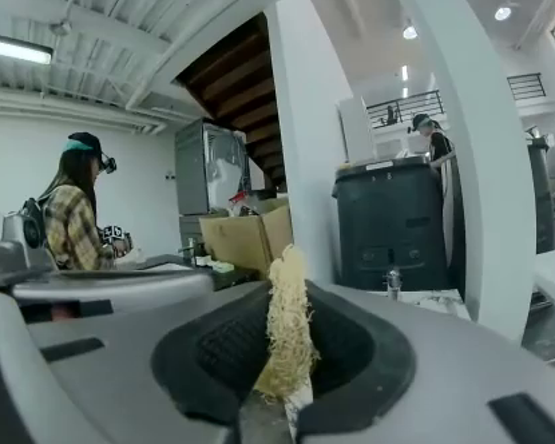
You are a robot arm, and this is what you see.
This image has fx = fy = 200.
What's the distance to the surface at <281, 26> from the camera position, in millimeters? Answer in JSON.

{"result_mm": 997}

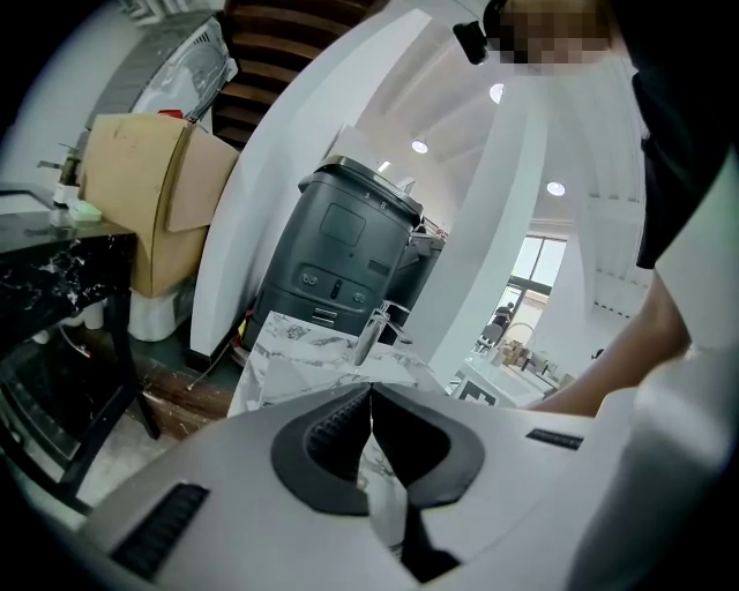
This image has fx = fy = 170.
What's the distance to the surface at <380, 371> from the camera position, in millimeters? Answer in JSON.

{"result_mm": 423}

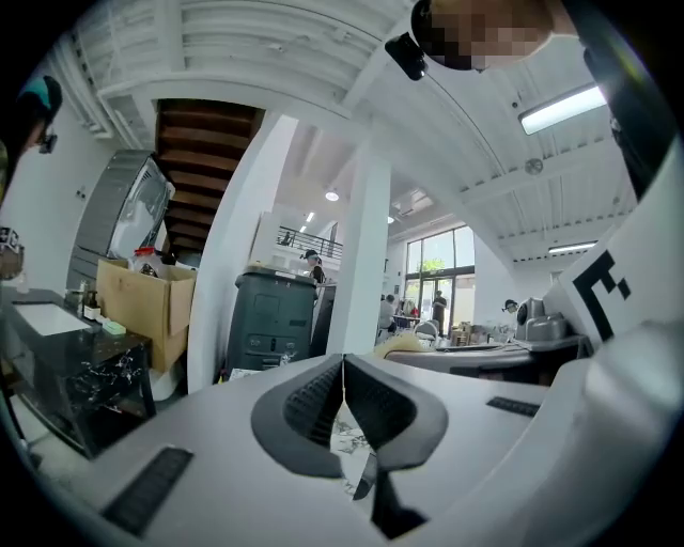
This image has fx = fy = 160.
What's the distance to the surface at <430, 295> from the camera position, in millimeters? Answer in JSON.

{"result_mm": 5819}

